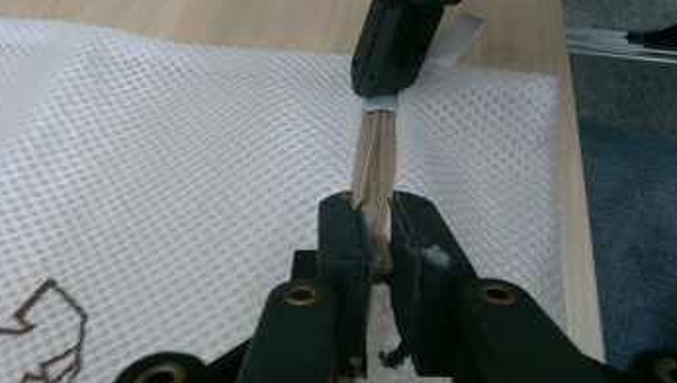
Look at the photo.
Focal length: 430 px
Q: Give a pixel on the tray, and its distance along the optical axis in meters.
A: I can't see the tray here.
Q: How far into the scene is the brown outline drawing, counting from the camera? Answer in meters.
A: Approximately 0.134 m.
